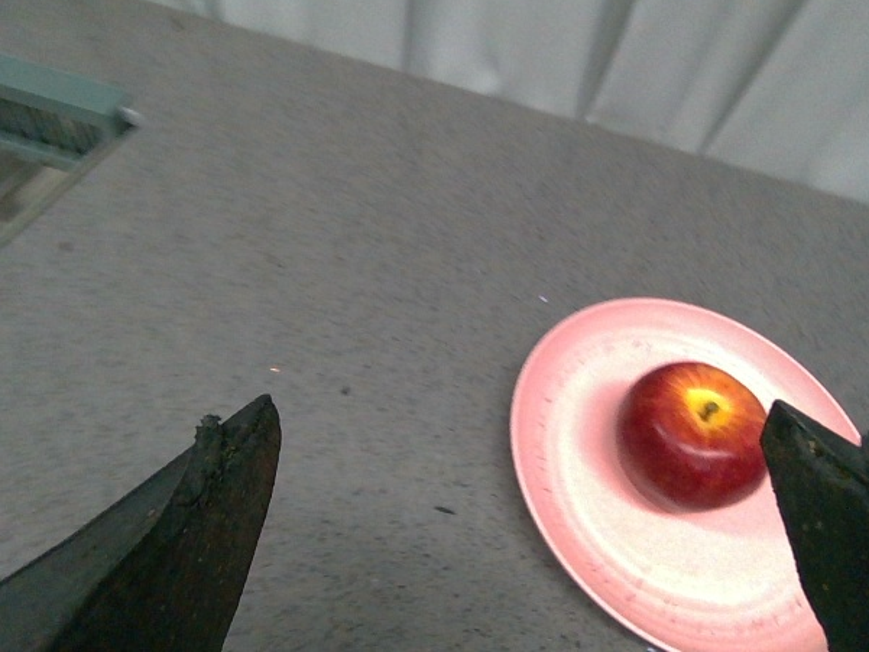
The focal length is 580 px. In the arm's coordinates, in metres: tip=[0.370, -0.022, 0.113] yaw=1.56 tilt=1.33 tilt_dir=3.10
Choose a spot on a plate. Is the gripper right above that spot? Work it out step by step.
Plate: at (579, 506)
Going straight down, the gripper lands: below the image
Gap right in the image ≈ 0.087 m
Gap up in the image ≈ 0.100 m
Image right, in the arm's axes = (cos(yaw), sin(yaw)) = (cos(1.56), sin(1.56)) = (0.011, 1.000)
Image up, in the arm's axes = (-sin(yaw), cos(yaw)) = (-1.000, 0.011)
Move = gap right × image right + gap up × image up = 0.087 × (0.011, 1.000) + 0.100 × (-1.000, 0.011) = (-0.099, 0.088) m
Target = tip + move = (0.370, -0.022) + (-0.099, 0.088) = (0.271, 0.066) m
Distance to move = √((-0.099)² + 0.088²) = 0.132 m
Lined up (within 0.02 m)? 0.132 ≥ 0.02, so no
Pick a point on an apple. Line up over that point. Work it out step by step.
Apple: at (693, 434)
Going straight down, the gripper lands: below the image
Gap right in the image ≈ 0.127 m
Gap up in the image ≈ 0.106 m
Image right, in the arm's axes = (cos(yaw), sin(yaw)) = (cos(1.56), sin(1.56)) = (0.011, 1.000)
Image up, in the arm's axes = (-sin(yaw), cos(yaw)) = (-1.000, 0.011)
Move = gap right × image right + gap up × image up = 0.127 × (0.011, 1.000) + 0.106 × (-1.000, 0.011) = (-0.105, 0.128) m
Target = tip + move = (0.370, -0.022) + (-0.105, 0.128) = (0.265, 0.106) m
Distance to move = √((-0.105)² + 0.128²) = 0.166 m
Already lined up (within 0.02 m)? 0.166 ≥ 0.02, so no
